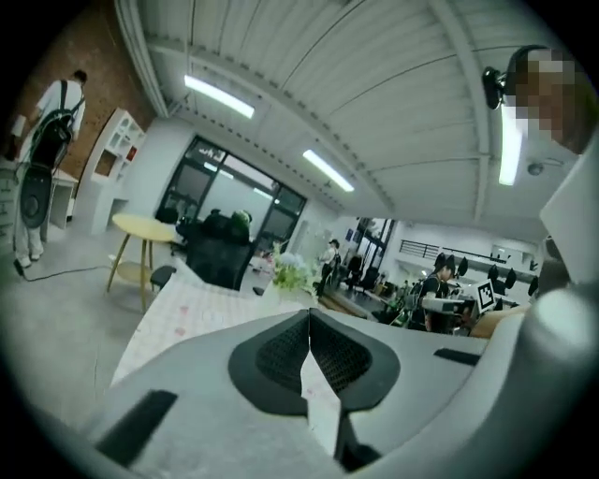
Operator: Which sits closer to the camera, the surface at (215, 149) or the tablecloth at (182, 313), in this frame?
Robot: tablecloth at (182, 313)
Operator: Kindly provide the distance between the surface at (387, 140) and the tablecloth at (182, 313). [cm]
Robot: 261.0
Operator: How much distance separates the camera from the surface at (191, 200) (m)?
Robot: 2.784
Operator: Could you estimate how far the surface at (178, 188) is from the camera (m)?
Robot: 2.569
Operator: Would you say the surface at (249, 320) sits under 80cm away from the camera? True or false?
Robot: true
